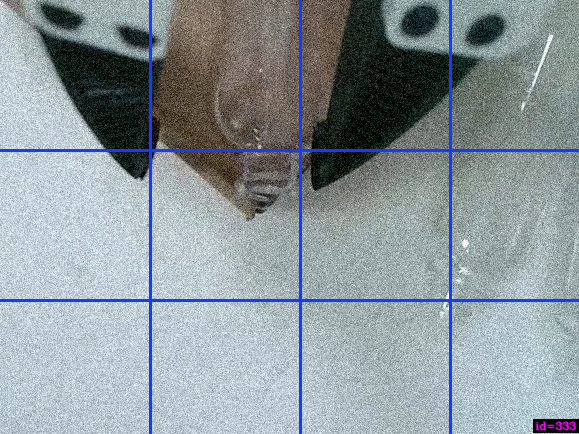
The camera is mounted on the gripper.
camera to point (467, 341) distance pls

0.192 m

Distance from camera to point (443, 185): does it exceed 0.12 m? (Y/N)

Y

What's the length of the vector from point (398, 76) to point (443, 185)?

0.104 m

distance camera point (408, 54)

0.084 m

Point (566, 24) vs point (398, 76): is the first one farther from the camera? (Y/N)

Y

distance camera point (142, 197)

0.183 m

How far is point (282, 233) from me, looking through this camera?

0.185 m

